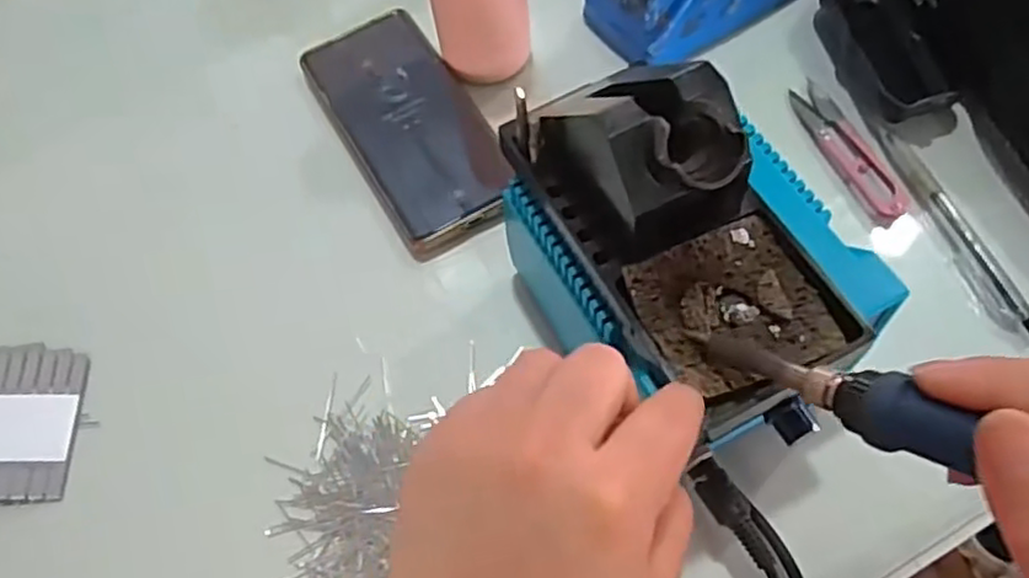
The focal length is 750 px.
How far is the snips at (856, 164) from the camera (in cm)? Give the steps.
Opposite edges: (790, 90), (893, 224)
Real size across the line of sight ≈ 9.7 cm
Size in pixels = √((893 − 790)² + (224 − 90)²) = 169 px
Distance from the camera = focal length × real size ÷ size in pixels = 750 × 9.7 ÷ 169 = 43.0 cm
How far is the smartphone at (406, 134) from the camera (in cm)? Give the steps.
Opposite edges: (352, 30), (474, 232)
Real size across the line of sight ≈ 14.0 cm
Size in pixels = √((474 − 352)² + (232 − 30)²) = 236 px
Distance from the camera = focal length × real size ÷ size in pixels = 750 × 14.0 ÷ 236 = 44.5 cm
